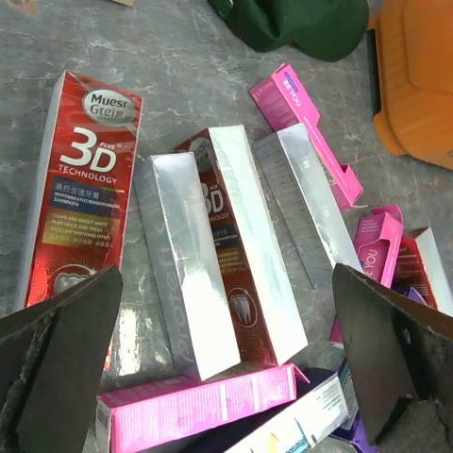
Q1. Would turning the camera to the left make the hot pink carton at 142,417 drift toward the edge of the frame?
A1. no

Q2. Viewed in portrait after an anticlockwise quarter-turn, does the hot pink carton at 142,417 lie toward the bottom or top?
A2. bottom

